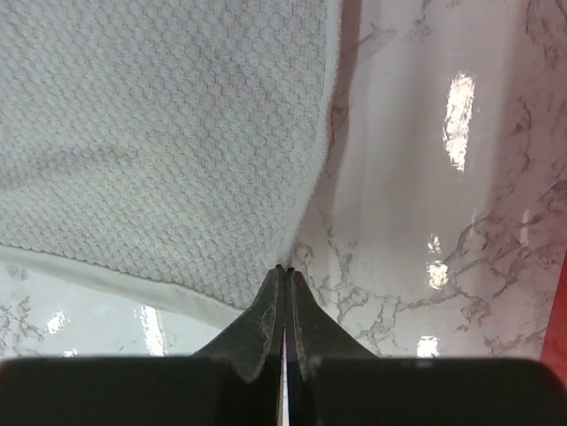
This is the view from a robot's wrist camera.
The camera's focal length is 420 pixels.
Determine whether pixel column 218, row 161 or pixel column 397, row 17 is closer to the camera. Pixel column 397, row 17.
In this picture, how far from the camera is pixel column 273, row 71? Approximately 5.7 inches.
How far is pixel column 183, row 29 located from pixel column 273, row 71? Approximately 1.4 inches.
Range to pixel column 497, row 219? Approximately 5.7 inches.
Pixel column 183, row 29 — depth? Approximately 5.8 inches.
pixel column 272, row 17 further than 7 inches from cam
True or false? False.
